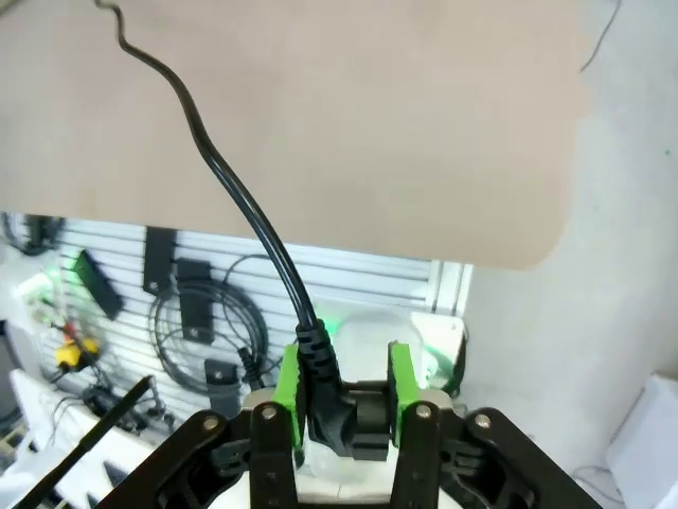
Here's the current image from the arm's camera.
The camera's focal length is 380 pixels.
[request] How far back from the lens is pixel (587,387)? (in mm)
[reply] Looks like 1311 mm.
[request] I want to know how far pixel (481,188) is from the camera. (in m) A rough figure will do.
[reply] Around 0.36 m.
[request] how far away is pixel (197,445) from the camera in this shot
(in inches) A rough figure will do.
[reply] It's about 4 in away.
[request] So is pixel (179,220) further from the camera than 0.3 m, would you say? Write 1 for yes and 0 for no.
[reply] 1
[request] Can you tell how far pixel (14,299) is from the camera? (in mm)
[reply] It's 617 mm away.
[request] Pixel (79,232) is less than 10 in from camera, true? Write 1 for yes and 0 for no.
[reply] 0
